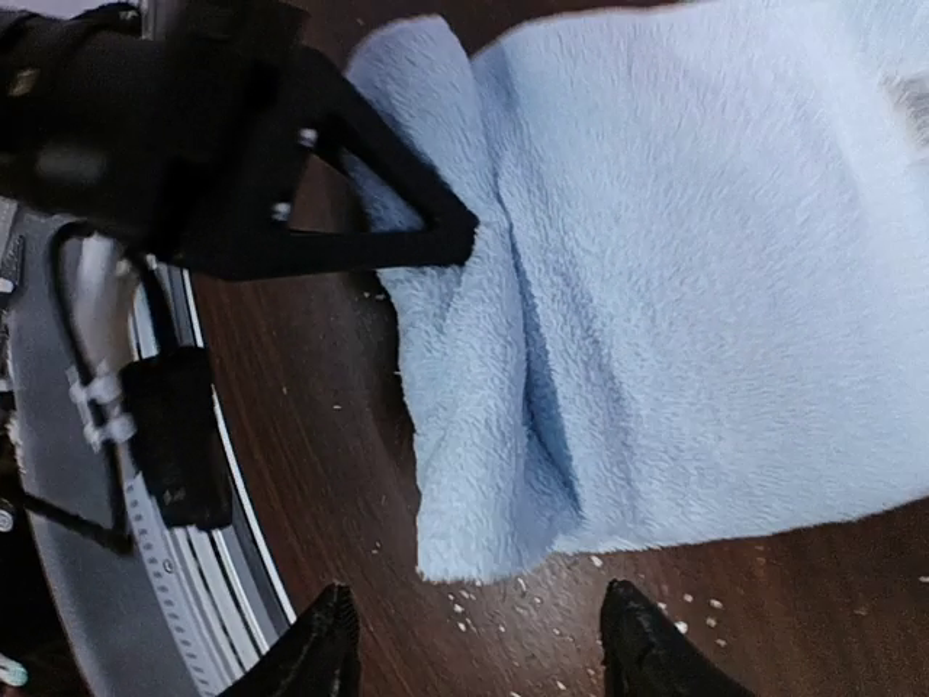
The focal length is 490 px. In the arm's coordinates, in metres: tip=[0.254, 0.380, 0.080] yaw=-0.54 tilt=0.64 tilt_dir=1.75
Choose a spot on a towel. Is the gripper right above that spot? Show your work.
Towel: at (672, 352)
Where the gripper would land: (545, 545)
Gap right in the picture ~ 0.033 m
Gap up in the picture ~ 0.054 m
Picture right, in the arm's axes = (cos(yaw), sin(yaw)) = (cos(-0.54), sin(-0.54)) = (0.858, -0.514)
Picture up, in the arm's axes = (-sin(yaw), cos(yaw)) = (0.514, 0.858)
Move = gap right * picture right + gap up * picture up = 0.033 * (0.858, -0.514) + 0.054 * (0.514, 0.858) = (0.056, 0.029) m
New position = tip + move = (0.254, 0.380) + (0.056, 0.029) = (0.310, 0.409) m
Length of the move = sqrt(0.056**2 + 0.029**2) = 0.063 m
Lined up (within 0.02 m)? 0.063 >= 0.02, so no
